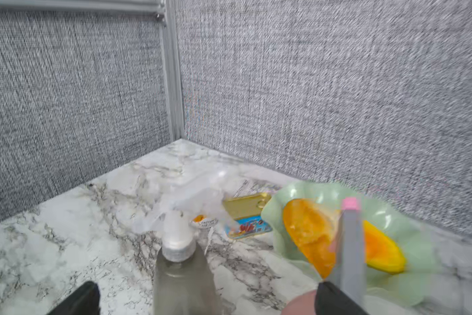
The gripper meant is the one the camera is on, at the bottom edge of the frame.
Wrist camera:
fingertips to the smoky grey bottle at pixel (188, 304), forward component along the gripper's pointing direction only (cm)? Leave out the unit. Answer: 7.3
fingertips to the grey-and-pink nozzle at pixel (349, 252), forward component along the gripper's pointing direction only (cm)? Leave out the unit. Answer: 6.2
how much do we shift the wrist sideways to center the fingers on the grey-and-pink nozzle at pixel (349, 252)
[cm] Leave out the unit. Count right as positive. Answer: 10.3
You're trying to reach the smoky grey bottle at pixel (188, 304). Move left or right? Answer: left
